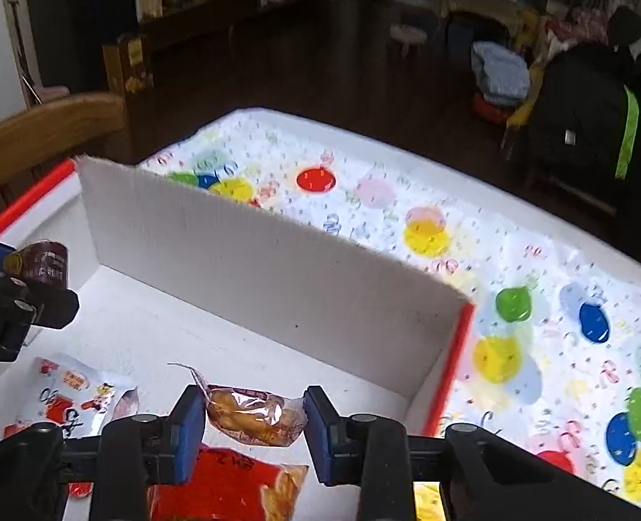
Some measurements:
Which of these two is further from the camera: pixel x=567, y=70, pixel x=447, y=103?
Pixel x=447, y=103

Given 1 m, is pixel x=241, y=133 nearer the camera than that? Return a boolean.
True

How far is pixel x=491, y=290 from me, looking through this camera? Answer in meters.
Roughly 0.39 m

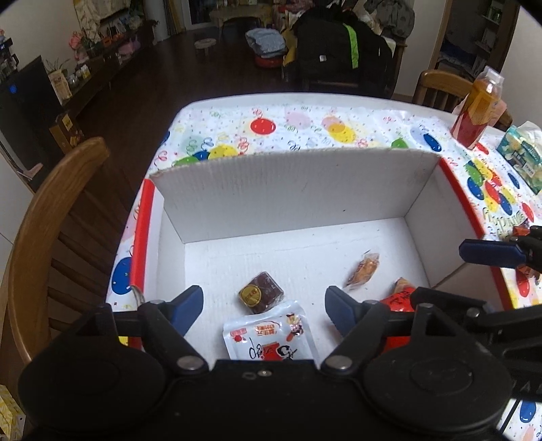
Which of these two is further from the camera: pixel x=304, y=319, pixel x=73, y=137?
Pixel x=73, y=137

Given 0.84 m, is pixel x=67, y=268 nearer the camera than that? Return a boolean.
True

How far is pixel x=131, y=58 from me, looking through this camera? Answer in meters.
Roughly 2.34 m

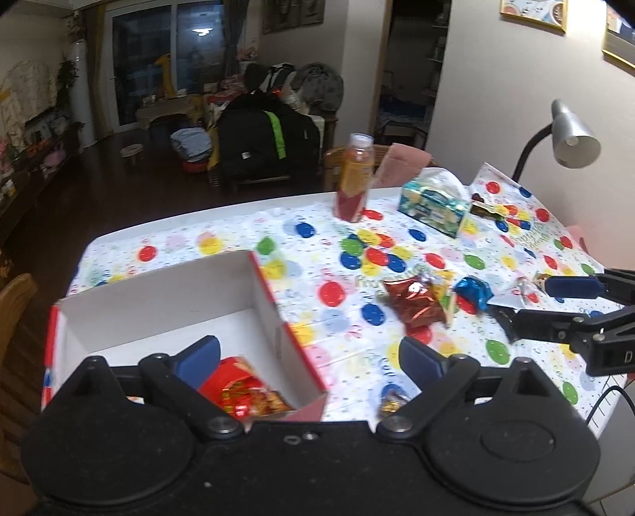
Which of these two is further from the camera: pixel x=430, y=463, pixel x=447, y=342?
Pixel x=447, y=342

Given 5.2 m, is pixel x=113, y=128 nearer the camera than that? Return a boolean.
True

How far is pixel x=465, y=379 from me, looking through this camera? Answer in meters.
Roughly 0.07 m

